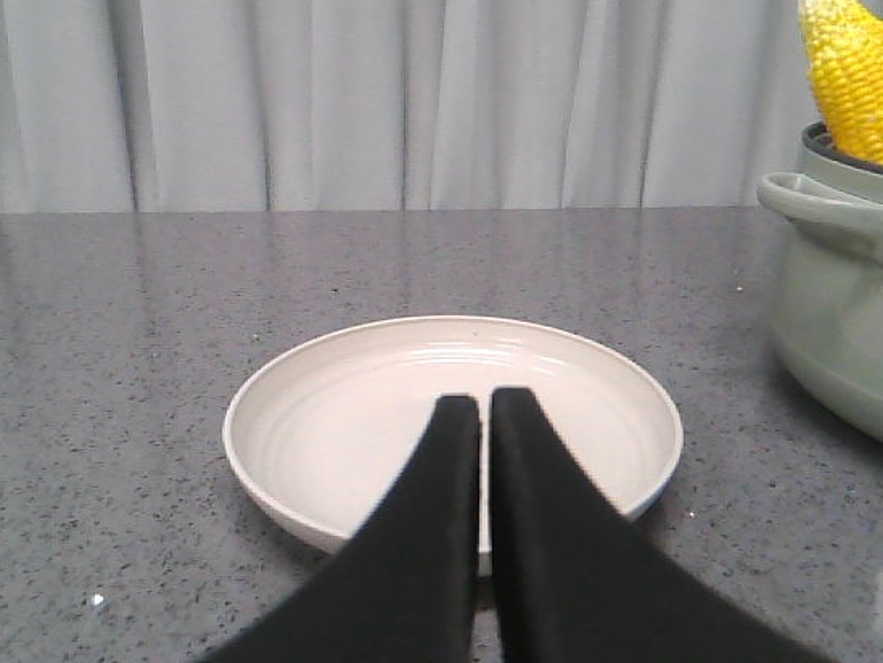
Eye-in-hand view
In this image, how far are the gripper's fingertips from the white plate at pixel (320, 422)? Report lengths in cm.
Roughly 27.3 centimeters.
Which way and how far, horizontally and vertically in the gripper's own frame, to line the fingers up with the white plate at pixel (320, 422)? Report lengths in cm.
Left: 7.1 centimeters and down: 14.5 centimeters.
